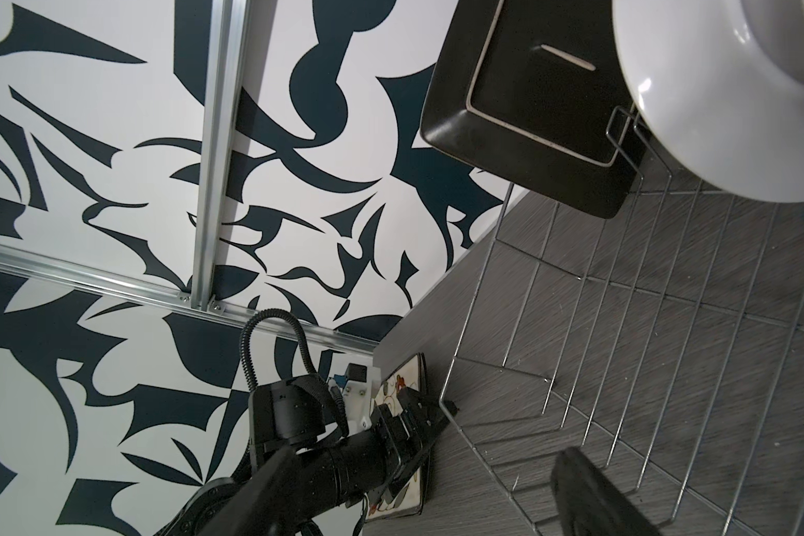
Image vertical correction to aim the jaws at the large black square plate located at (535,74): Up.
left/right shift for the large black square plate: Right by 9.5 cm.
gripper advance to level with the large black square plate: 27.0 cm.
